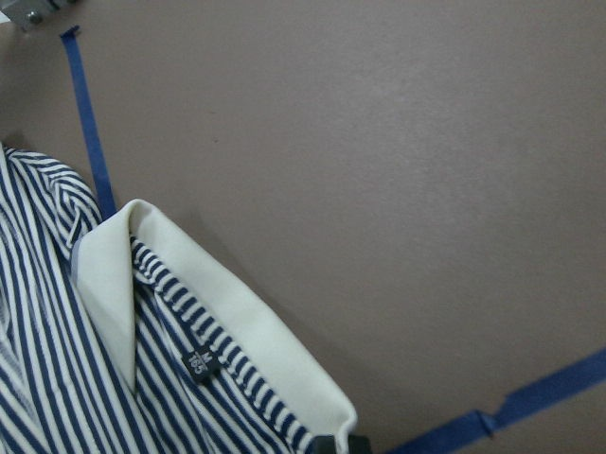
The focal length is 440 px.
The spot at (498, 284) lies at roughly 18 cm from the camera.
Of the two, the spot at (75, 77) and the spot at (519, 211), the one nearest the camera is the spot at (519, 211).
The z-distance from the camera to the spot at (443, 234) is 20 cm.
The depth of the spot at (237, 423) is 18 cm.
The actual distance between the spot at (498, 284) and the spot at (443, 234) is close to 3 cm.
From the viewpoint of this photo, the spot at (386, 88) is 24 cm away.
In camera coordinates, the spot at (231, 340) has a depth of 19 cm.
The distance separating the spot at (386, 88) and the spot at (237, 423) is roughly 18 cm.
